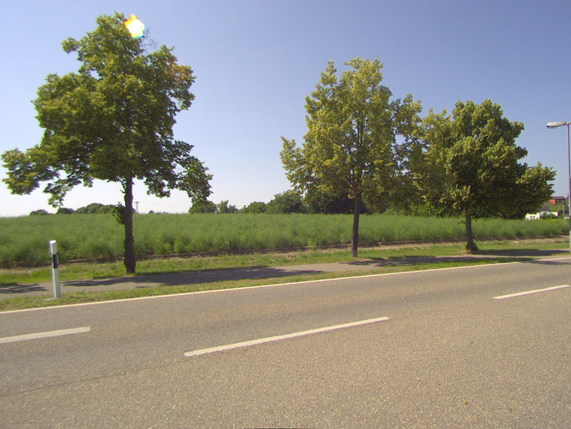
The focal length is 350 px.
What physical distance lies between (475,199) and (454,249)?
3.18m

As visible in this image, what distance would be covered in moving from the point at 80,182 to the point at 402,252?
1574cm

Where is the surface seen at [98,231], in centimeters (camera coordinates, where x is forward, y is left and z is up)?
(2154, 1155, -103)

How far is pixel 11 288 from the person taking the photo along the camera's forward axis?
8647 mm

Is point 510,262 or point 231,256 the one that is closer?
point 510,262

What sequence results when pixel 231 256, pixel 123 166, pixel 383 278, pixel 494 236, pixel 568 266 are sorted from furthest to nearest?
pixel 494 236 → pixel 231 256 → pixel 568 266 → pixel 123 166 → pixel 383 278

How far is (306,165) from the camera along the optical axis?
14.7 m

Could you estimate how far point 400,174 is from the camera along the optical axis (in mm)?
14188

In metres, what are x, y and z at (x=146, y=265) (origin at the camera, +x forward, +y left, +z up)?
(16.58, 6.61, -2.31)

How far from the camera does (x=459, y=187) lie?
64.0ft

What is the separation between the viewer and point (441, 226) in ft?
94.2

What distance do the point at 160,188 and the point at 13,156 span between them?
16.0 feet

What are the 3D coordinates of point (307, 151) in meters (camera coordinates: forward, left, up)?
(14.41, -0.88, 2.46)

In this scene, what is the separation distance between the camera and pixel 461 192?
62.4 ft

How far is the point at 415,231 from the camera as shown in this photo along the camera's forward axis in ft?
90.6

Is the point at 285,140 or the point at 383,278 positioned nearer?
the point at 383,278

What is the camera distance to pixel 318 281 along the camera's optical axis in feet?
26.6

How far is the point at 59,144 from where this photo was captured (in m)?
10.6

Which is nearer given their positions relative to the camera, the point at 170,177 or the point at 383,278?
the point at 383,278

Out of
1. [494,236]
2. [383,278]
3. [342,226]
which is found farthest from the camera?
[494,236]

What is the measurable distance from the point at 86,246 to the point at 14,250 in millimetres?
2963

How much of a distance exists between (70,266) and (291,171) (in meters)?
10.5

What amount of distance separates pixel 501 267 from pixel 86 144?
1350 cm
